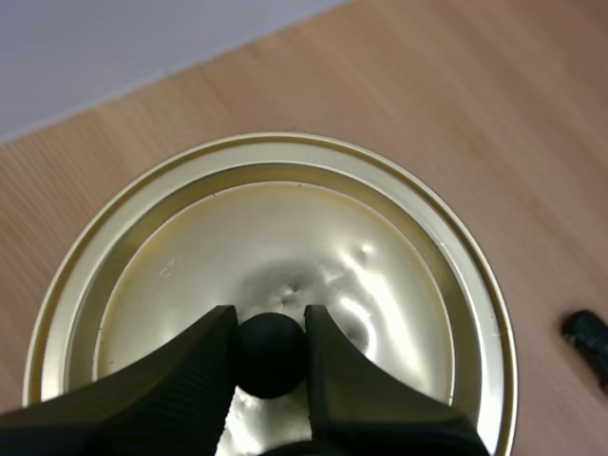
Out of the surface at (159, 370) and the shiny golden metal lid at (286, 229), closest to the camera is the surface at (159, 370).
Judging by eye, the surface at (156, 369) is 0.075 m from the camera.
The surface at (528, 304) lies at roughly 0.277 m from the camera.
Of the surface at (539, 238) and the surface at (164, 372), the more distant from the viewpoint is the surface at (539, 238).
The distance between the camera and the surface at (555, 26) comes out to 0.380 m.
